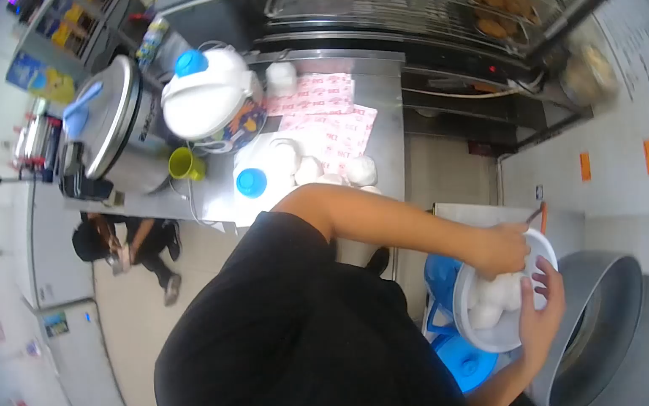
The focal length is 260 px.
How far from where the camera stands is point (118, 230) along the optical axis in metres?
1.341

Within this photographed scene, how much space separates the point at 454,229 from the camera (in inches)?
12.62

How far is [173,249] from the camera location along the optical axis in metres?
1.709

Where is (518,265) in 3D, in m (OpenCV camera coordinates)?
(0.312, 0.099, 0.324)

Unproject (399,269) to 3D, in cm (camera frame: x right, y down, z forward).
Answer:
(43.8, 38.9, 143.6)

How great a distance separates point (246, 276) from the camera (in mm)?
216

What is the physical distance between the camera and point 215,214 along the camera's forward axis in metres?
0.767

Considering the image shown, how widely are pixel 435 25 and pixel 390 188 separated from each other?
0.547 metres

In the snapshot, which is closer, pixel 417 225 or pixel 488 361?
pixel 417 225

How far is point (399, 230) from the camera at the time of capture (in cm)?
32.2

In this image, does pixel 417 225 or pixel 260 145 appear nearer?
pixel 417 225

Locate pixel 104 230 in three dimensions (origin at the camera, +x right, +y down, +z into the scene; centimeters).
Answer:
(-114.6, 13.0, 98.1)

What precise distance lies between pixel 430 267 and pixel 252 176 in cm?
55.9

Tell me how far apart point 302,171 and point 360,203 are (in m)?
0.396

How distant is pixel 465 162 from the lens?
60.55 inches

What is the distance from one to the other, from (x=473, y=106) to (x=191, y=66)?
144.6cm

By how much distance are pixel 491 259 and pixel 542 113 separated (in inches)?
56.10

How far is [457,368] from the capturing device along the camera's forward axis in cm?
58.6

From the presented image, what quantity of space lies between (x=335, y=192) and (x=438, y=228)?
0.474 ft

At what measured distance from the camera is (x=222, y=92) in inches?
21.05
